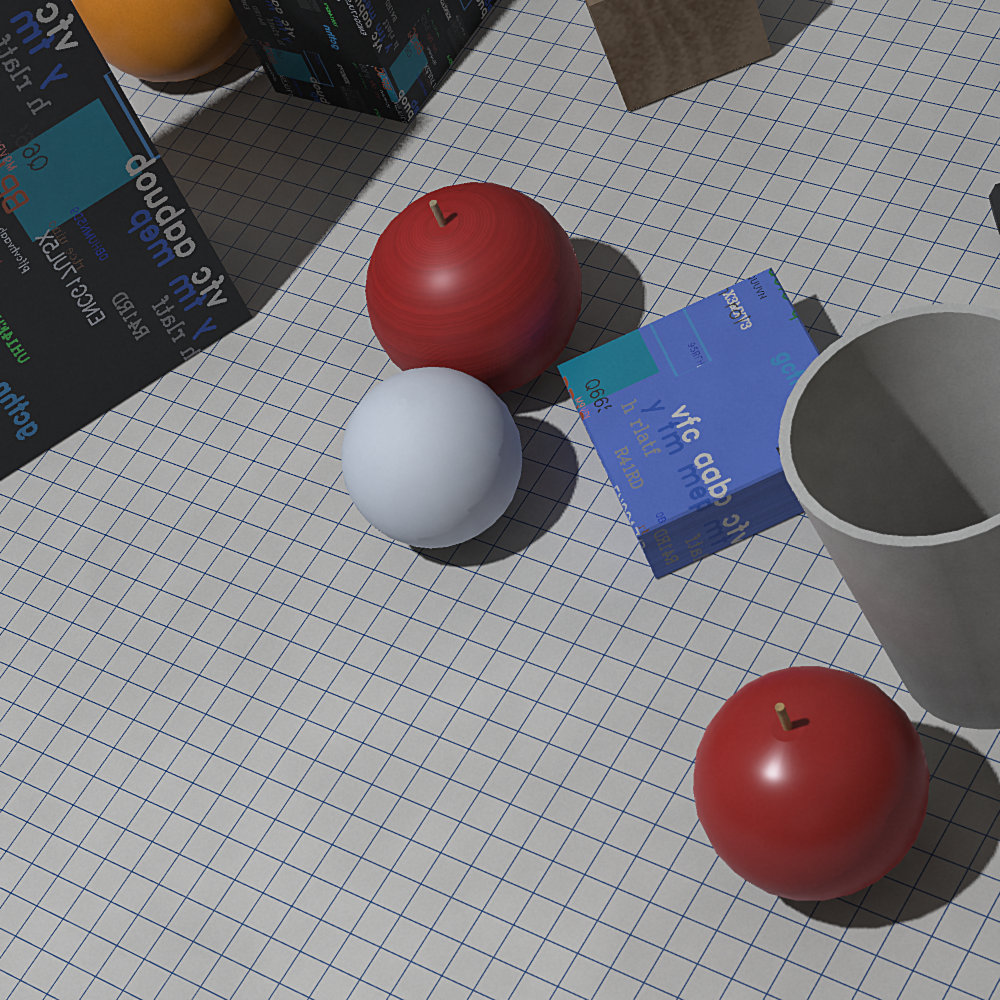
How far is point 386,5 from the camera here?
37.20 inches

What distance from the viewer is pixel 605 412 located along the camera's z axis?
83.4 cm

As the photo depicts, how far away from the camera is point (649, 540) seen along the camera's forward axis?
31.72 inches

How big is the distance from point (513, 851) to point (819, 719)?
4.62 inches

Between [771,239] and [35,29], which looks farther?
[771,239]

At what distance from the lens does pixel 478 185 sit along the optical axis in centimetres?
86.0

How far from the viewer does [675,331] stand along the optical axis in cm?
84.6

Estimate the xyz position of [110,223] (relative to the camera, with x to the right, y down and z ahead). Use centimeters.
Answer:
(-12.9, -9.1, 88.3)

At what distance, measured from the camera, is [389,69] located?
956mm

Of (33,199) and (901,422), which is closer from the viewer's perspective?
(901,422)

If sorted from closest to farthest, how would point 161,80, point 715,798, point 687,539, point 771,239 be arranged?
point 715,798
point 687,539
point 771,239
point 161,80

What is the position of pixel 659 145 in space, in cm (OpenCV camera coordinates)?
(5.5, -12.3, 93.1)

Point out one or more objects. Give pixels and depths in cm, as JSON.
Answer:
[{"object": "ball", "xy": [431, 457], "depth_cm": 81.1}]

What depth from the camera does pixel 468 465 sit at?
2.669 feet

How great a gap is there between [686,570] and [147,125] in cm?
32.2

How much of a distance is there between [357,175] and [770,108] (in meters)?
0.15

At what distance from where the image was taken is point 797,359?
0.82 m

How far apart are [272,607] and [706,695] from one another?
0.15m
